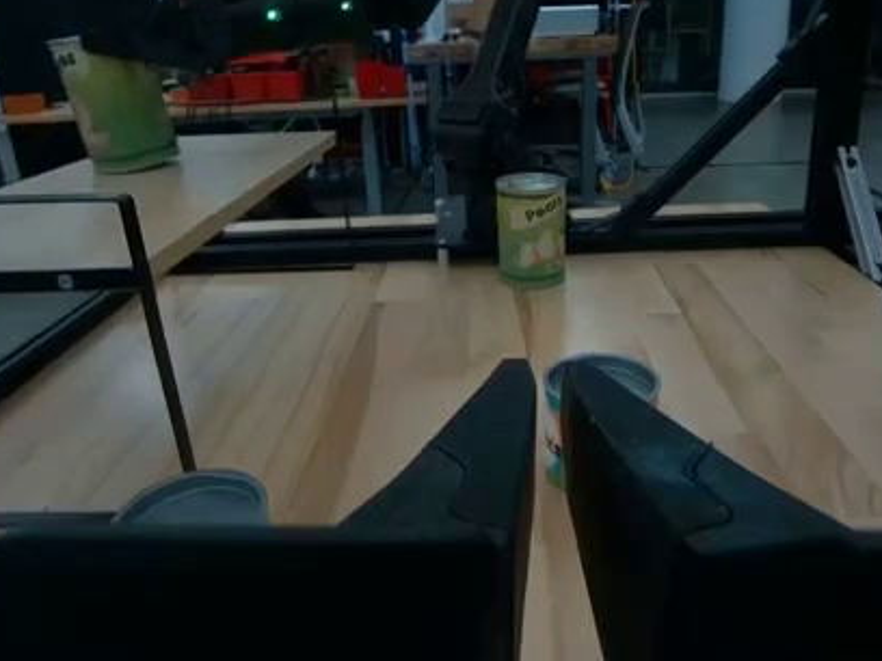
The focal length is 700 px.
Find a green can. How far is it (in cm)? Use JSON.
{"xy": [113, 85], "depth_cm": 52.0}
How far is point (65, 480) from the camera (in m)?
0.42
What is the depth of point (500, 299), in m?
0.66
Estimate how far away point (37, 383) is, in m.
0.54
